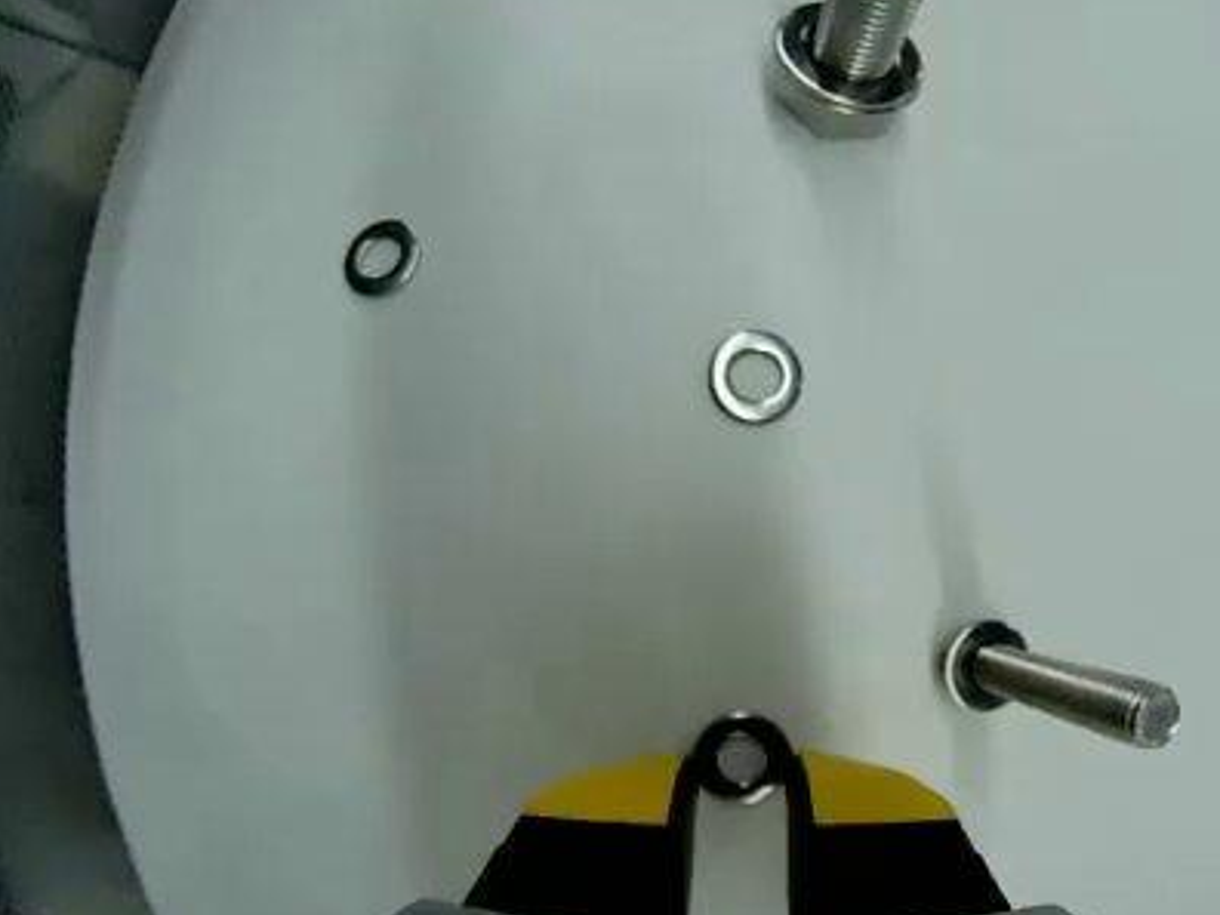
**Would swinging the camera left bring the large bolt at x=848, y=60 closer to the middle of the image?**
No.

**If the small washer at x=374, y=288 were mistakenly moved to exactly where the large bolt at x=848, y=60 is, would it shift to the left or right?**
Right.

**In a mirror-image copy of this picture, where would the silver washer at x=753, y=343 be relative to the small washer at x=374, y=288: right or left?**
Left.

